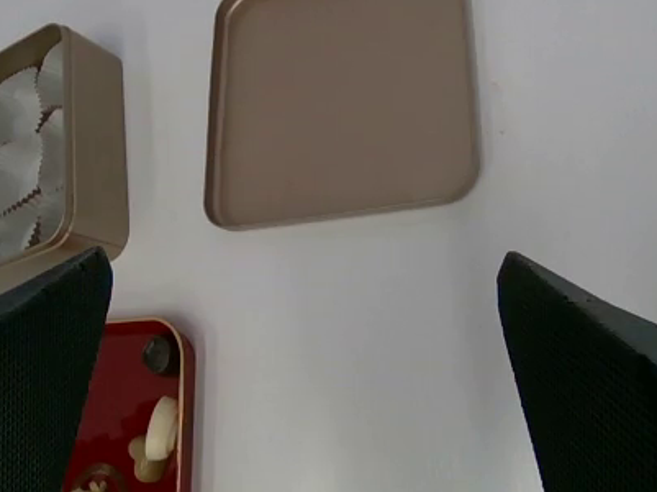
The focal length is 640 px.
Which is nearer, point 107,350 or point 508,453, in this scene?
point 508,453

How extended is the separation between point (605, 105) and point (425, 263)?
129 mm

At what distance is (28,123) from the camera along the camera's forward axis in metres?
0.520

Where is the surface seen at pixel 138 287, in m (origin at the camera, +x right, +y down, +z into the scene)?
(-0.137, 0.030, 0.462)

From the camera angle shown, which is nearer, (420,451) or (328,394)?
(420,451)

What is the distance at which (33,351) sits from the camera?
11.0 centimetres

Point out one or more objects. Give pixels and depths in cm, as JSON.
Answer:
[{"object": "lid", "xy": [344, 76], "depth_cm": 42.1}]

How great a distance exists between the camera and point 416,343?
0.361 m

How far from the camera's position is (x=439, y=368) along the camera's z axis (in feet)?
1.157

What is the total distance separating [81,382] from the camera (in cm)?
13.3

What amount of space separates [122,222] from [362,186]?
191 millimetres

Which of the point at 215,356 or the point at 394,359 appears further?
the point at 215,356

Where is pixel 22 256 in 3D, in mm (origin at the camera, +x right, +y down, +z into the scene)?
(-216, 7, 449)

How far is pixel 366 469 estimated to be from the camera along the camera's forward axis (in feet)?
1.181

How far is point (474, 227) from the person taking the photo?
360 mm

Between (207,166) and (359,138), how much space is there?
0.380 feet

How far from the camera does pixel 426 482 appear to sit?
1.128 ft

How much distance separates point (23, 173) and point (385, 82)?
30.4 cm
